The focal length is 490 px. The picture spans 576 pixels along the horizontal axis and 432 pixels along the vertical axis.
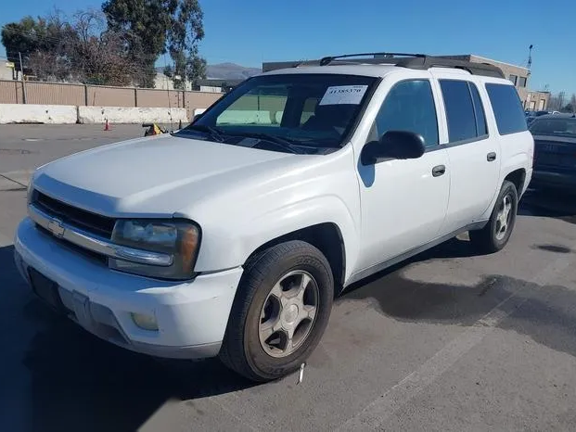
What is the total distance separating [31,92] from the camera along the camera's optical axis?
28521mm

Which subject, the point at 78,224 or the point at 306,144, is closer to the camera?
the point at 78,224

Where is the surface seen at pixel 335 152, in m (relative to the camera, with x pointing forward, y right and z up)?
(3.13, 0.30, 0.40)

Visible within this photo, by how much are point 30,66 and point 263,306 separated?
48972 millimetres

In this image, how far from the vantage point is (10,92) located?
27425 millimetres

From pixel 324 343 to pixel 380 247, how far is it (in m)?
0.80

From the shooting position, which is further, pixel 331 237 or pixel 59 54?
pixel 59 54

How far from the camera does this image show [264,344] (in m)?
2.86

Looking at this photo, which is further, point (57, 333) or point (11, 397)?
point (57, 333)

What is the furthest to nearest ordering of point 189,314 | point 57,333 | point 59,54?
point 59,54 → point 57,333 → point 189,314

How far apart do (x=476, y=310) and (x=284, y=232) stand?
2245mm

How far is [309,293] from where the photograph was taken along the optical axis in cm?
308

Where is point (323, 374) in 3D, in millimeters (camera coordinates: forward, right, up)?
(3073, 220, -994)

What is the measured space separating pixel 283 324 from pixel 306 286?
0.27m

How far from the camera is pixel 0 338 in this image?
3.31 m

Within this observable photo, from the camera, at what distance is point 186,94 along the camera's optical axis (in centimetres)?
3767

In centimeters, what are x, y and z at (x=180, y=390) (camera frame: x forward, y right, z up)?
(287, -63, -102)

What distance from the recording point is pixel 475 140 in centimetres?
454

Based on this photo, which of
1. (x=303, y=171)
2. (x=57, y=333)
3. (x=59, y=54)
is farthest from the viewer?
(x=59, y=54)

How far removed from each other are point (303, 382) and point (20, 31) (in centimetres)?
5752

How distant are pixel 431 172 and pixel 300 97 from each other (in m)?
1.19

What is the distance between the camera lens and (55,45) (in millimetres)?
44098

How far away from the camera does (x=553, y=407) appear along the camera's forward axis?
2848 mm
